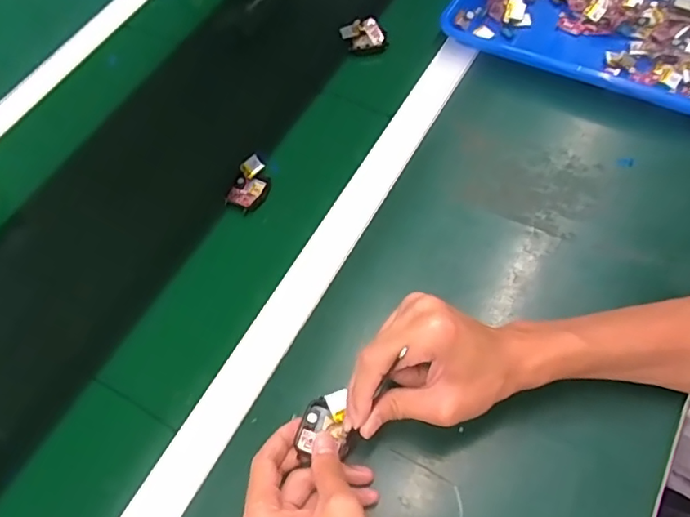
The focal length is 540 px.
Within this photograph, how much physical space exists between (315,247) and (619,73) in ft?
1.225

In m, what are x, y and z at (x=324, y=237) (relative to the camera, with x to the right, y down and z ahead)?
(-0.019, -0.019, 0.512)

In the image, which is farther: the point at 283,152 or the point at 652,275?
the point at 283,152

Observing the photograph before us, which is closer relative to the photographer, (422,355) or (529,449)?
(422,355)

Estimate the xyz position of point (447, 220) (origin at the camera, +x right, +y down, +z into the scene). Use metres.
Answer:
(0.096, -0.035, 0.509)

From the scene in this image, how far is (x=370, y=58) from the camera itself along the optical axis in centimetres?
64.3

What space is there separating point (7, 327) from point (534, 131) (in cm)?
78.4

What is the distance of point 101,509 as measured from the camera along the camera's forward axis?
1.365 feet

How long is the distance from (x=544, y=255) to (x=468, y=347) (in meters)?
0.180

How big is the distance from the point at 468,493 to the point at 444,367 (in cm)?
11.2

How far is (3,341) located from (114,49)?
0.471 m

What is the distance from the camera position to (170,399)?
45.2 cm

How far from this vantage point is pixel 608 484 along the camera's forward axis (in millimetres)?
388

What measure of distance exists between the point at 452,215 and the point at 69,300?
26.22 inches

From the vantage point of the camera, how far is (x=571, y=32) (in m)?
0.628

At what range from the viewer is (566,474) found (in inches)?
15.51

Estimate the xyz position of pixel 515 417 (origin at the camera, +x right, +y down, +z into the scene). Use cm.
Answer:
(13.1, 12.3, 41.7)

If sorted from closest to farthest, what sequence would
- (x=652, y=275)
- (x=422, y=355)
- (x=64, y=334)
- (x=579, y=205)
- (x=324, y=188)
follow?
(x=422, y=355)
(x=652, y=275)
(x=579, y=205)
(x=324, y=188)
(x=64, y=334)

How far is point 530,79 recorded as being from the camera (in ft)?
2.021

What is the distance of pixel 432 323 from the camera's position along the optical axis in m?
0.345

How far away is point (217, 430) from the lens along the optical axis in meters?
0.431

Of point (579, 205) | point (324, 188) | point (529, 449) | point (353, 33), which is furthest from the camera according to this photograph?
point (353, 33)

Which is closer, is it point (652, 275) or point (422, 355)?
point (422, 355)
